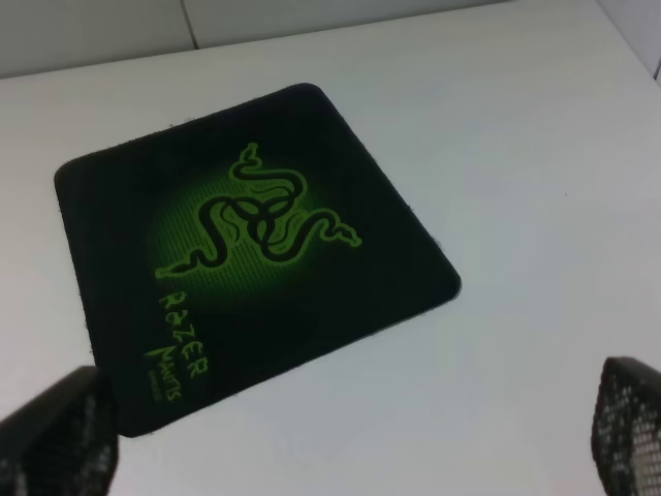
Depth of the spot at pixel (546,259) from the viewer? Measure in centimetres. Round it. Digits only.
45
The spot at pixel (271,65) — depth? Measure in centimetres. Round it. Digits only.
62
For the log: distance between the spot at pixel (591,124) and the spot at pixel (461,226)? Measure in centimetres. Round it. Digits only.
16
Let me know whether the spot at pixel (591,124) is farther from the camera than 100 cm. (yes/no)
No.
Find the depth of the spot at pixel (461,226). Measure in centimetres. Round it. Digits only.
47
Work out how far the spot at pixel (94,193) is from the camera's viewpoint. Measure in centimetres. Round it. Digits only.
53
